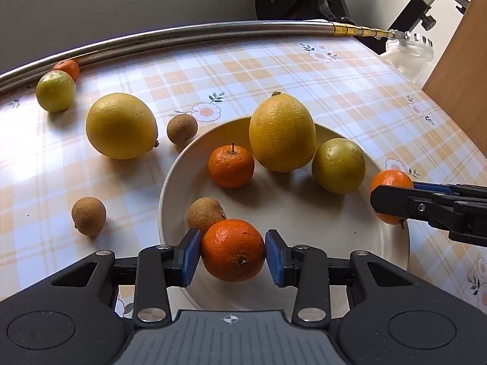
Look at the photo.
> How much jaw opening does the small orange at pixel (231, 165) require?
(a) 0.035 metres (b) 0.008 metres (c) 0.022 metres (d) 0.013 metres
(a) 0.035 metres
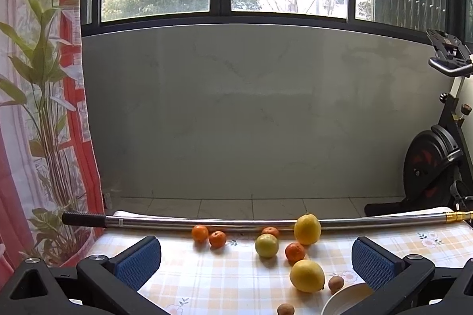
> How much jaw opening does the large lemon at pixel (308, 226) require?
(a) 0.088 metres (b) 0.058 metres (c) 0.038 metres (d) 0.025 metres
(b) 0.058 metres
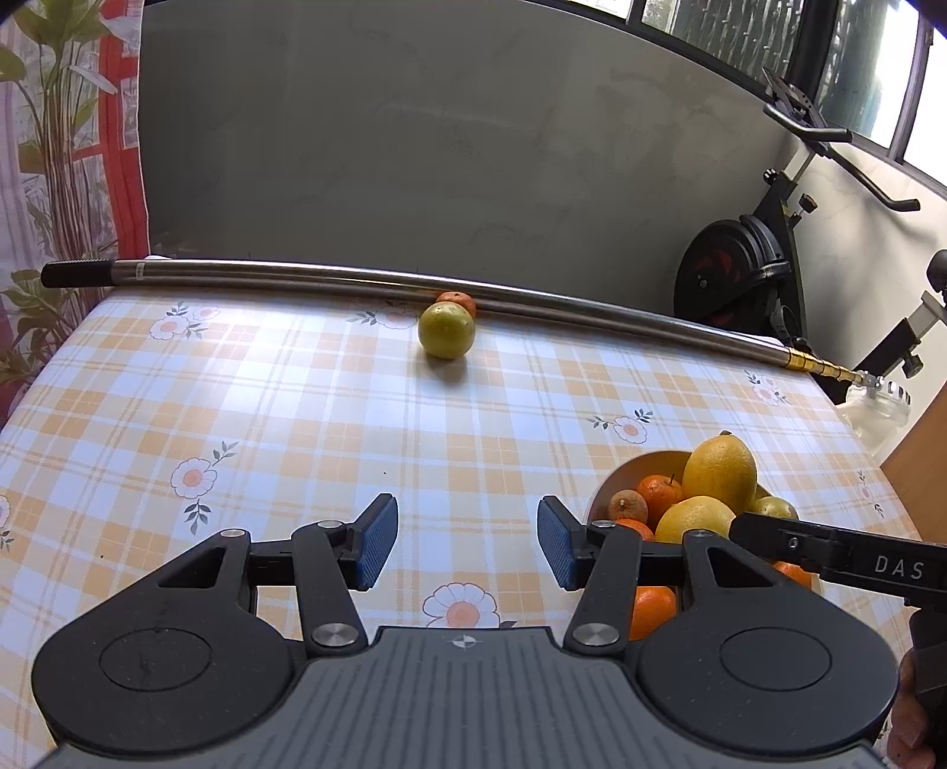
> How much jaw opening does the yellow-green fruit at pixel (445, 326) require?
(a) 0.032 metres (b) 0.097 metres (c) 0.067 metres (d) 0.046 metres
(d) 0.046 metres
